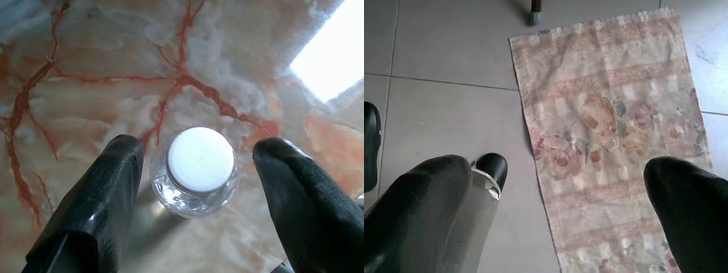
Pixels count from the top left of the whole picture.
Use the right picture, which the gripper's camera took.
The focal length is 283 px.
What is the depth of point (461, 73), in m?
0.626
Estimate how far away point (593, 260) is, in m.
0.640
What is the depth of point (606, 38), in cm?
63.9
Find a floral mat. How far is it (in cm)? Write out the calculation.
Position in the image: (613, 140)
Endpoints: (537, 175), (706, 139)
Apparent size = sqrt((706 - 537)**2 + (175 - 139)**2) = 173 px
Actual size ~ 40.1 cm
Depth = focal length * actual size / apparent size = 283 * 40.1 / 173 = 65.6 cm
